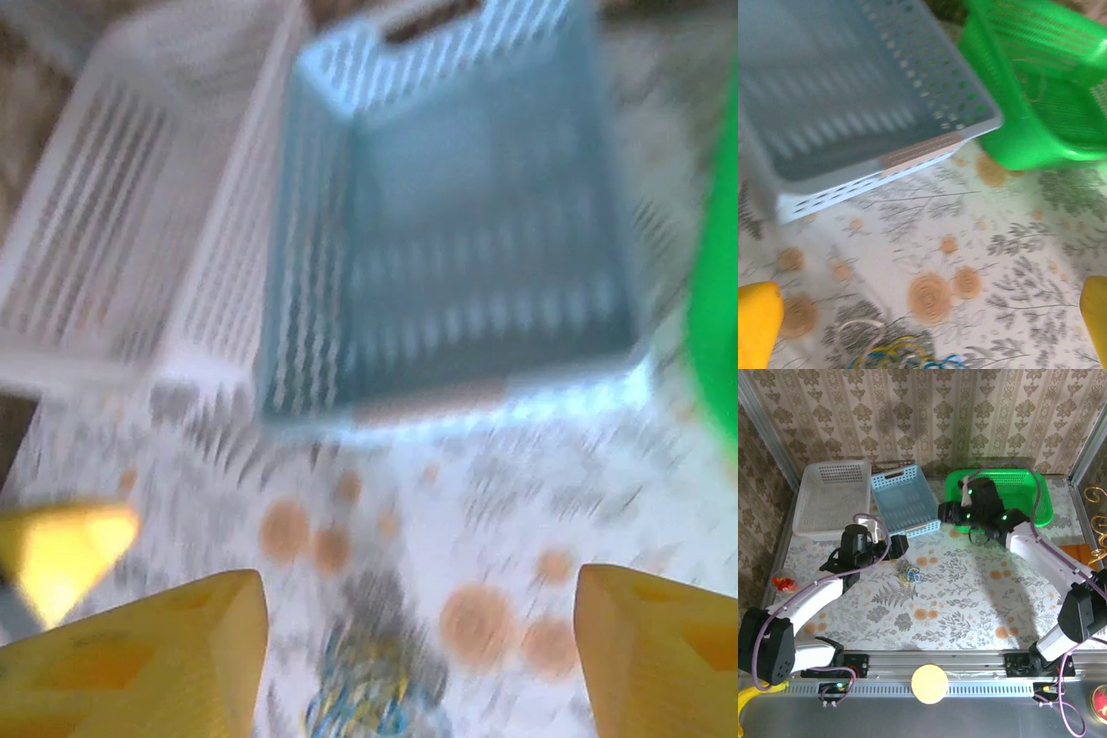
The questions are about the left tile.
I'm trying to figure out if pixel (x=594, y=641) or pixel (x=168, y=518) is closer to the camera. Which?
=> pixel (x=594, y=641)
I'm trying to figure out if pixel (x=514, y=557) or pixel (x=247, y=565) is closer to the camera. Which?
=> pixel (x=514, y=557)
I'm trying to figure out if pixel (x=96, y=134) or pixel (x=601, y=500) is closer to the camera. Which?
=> pixel (x=601, y=500)
